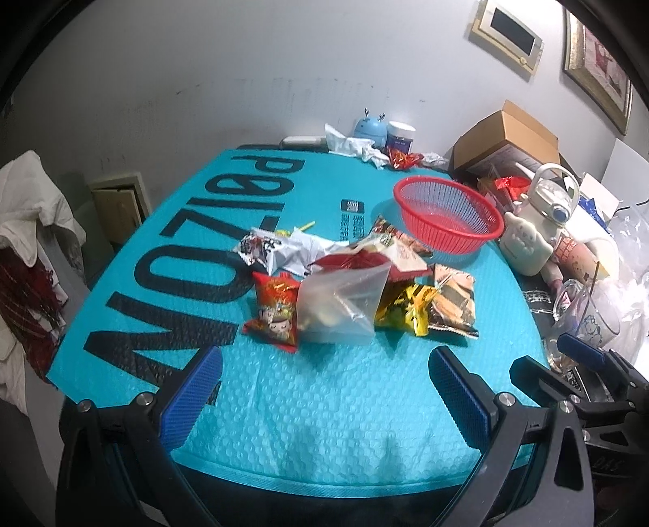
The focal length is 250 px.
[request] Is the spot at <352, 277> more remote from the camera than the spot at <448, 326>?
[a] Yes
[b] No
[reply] [b]
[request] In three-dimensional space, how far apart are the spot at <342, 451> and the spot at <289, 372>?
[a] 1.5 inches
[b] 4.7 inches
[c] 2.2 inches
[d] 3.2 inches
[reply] [d]
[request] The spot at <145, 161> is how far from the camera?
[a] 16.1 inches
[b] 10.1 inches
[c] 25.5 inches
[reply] [c]
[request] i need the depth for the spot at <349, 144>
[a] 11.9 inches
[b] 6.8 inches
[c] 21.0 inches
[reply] [c]
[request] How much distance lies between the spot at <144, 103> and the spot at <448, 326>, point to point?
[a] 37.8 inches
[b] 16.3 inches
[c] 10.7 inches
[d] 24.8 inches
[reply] [a]
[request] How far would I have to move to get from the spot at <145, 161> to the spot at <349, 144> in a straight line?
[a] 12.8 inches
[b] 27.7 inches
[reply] [b]
